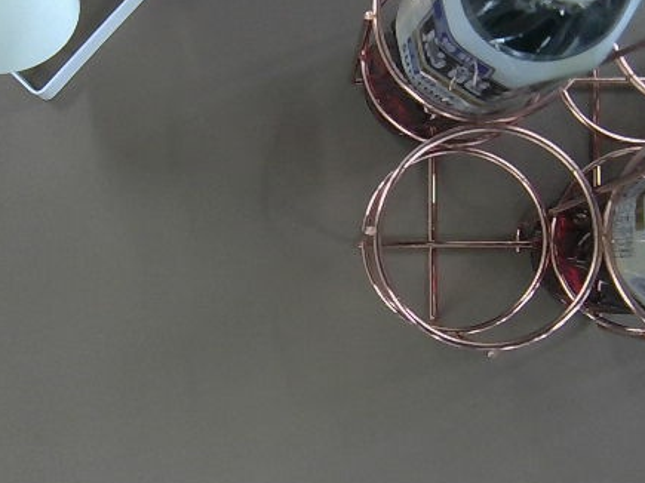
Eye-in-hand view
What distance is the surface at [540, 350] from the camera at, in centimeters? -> Approx. 37.1 cm.
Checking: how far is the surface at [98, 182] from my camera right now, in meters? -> Approx. 0.367 m.
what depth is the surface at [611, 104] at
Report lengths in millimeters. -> Approx. 375 mm.
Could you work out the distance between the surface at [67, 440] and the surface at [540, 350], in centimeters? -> Approx. 25.7 cm.
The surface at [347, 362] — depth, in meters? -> Approx. 0.368 m.
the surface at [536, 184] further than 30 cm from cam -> Yes.
